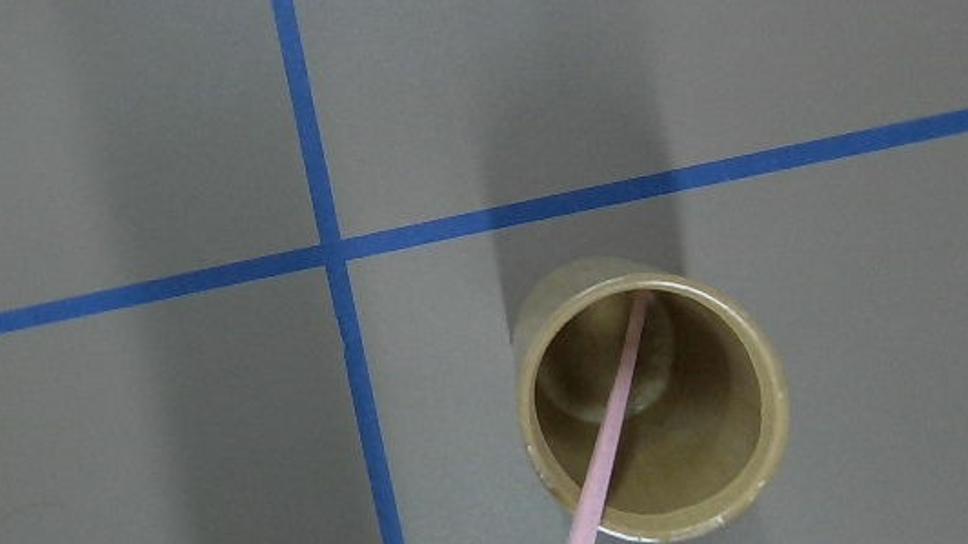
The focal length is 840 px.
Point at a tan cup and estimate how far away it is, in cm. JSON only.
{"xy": [705, 435], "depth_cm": 30.1}
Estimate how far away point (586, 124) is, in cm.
38.0
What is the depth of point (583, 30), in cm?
37.9
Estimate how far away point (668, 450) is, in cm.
31.4
